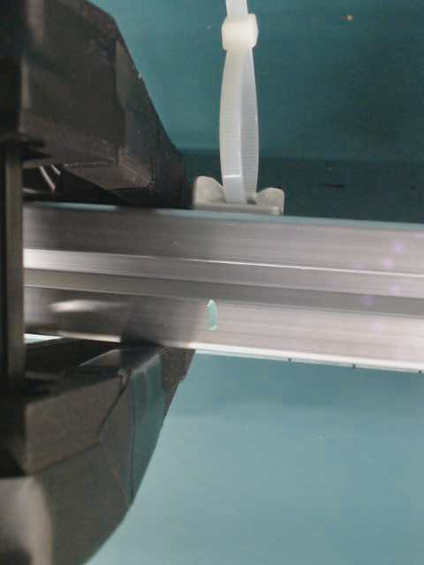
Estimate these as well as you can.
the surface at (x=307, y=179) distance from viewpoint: 16.8 cm
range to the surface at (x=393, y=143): 16.4 cm
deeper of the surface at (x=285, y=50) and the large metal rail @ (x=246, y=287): the surface at (x=285, y=50)
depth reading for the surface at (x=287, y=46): 16.8 cm
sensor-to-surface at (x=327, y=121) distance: 16.7 cm
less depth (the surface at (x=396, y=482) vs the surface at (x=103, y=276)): the surface at (x=103, y=276)
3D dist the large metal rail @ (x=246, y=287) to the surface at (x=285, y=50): 9.1 cm
